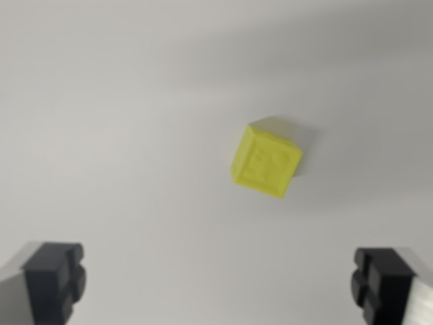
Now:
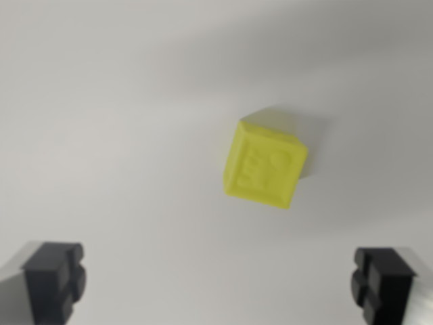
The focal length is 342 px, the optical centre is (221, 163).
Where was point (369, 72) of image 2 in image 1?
[356, 94]
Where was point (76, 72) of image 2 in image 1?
[118, 74]
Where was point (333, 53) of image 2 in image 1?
[328, 76]
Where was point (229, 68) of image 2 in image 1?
[243, 81]
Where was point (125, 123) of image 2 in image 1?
[154, 119]
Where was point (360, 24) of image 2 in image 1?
[352, 55]
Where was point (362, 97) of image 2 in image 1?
[349, 113]
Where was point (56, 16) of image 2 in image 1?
[107, 27]
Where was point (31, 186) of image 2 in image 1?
[69, 165]
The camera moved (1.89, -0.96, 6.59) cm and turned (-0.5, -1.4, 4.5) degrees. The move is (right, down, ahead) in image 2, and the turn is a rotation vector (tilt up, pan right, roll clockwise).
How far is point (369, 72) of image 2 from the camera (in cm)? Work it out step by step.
Same point in image 1: (356, 94)
Lens distortion: small
Without the rotation = (356, 94) rotated by (0.5, 1.4, -4.5) degrees = (360, 79)
Disparity in x = 360 - 369 = -9 px, too small to triangulate
Depth by eye ≈ 29.9 cm
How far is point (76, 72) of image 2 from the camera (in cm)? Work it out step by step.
Same point in image 1: (118, 74)
Lens distortion: small
Without the rotation = (118, 74) rotated by (0.5, 1.4, -4.5) degrees = (120, 79)
Disparity in x = 120 - 76 = 44 px
Pixels from centre = 120 - 221 = -101 px
Depth = (focal length · move right - pixels from centre · move ahead) / disparity = (342 · 1.89 - (-101) · 6.59) / 44 = (646.38 - (-665.59)) / 44 = 1311.97 / 44 = 29.8 cm
